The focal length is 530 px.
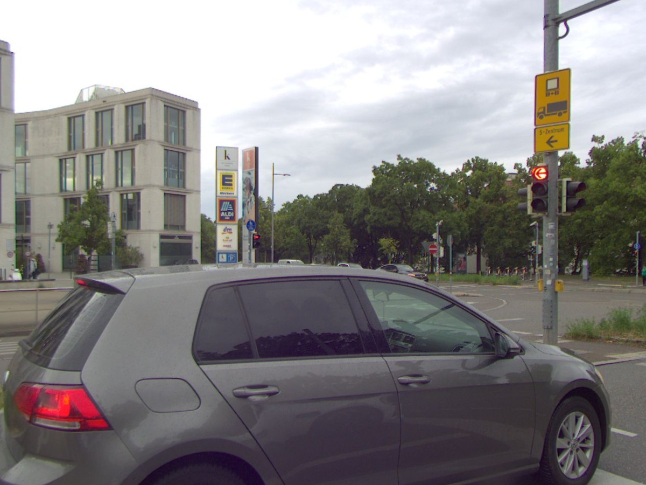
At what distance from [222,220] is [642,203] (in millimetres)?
37059

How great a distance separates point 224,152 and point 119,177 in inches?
623

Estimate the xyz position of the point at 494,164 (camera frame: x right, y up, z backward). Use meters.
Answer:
(19.65, 8.64, -62.33)

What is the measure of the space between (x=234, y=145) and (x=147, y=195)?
12594mm

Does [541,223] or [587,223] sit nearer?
[587,223]

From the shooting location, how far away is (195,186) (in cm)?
5211

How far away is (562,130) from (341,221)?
59.6 m

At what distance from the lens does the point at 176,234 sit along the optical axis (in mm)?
50084

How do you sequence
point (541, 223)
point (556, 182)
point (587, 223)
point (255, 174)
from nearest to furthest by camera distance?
point (255, 174)
point (556, 182)
point (587, 223)
point (541, 223)

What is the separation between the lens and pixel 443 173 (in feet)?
203

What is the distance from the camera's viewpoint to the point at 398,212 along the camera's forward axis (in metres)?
63.6

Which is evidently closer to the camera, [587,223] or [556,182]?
[556,182]

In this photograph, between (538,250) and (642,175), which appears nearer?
(642,175)

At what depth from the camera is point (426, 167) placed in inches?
2468

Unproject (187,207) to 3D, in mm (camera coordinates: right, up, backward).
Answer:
(-13321, 3256, -51447)

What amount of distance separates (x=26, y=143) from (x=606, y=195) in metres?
58.1

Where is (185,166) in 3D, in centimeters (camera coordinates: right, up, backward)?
(-1347, 713, -5130)

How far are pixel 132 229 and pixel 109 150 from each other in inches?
315

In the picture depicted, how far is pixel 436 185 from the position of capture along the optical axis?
62184mm

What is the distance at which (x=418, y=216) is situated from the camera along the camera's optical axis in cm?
5959

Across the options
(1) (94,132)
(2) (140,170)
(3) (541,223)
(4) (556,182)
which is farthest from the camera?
(3) (541,223)

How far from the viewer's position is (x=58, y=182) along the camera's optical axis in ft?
176

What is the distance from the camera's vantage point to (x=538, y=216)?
66.5 metres
